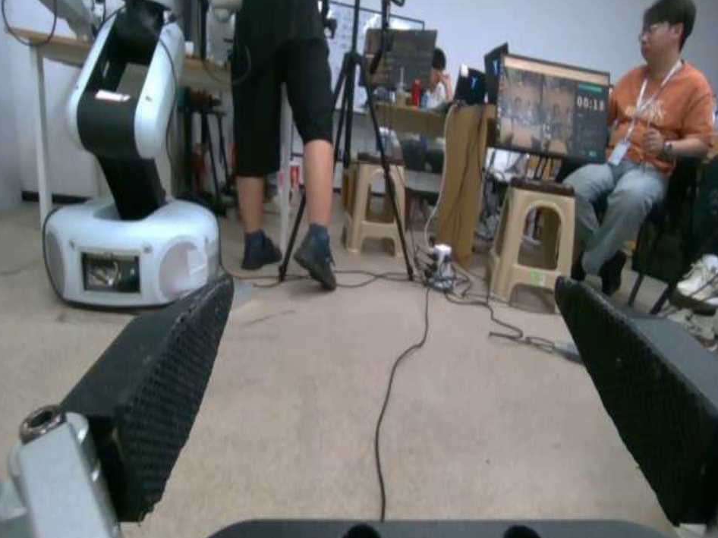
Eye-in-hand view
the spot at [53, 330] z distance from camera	100.4 centimetres
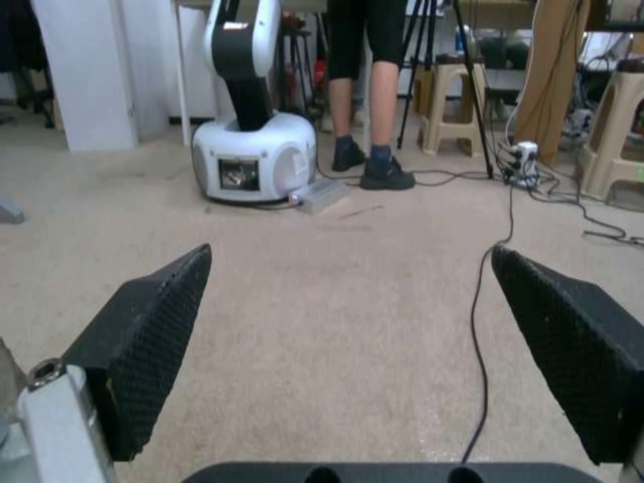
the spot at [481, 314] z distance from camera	84.3 centimetres
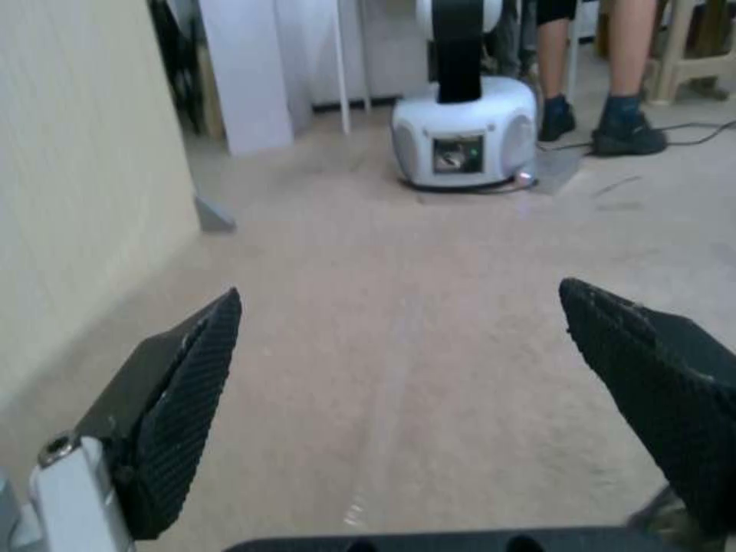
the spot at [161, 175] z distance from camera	96.6 centimetres
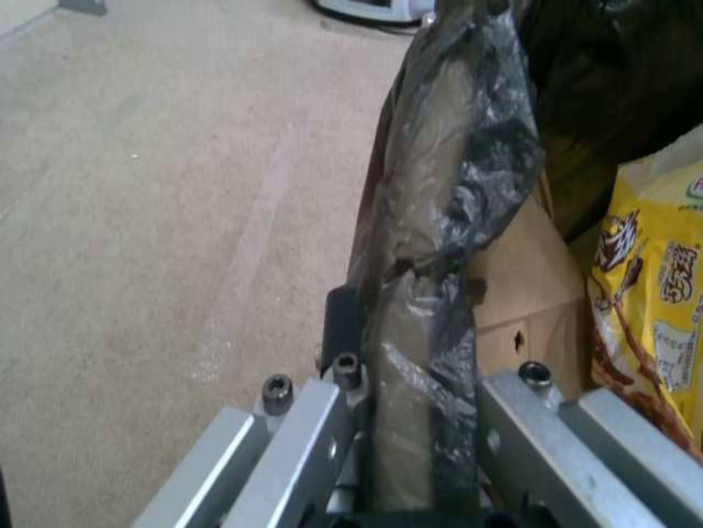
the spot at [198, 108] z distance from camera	75.5 centimetres
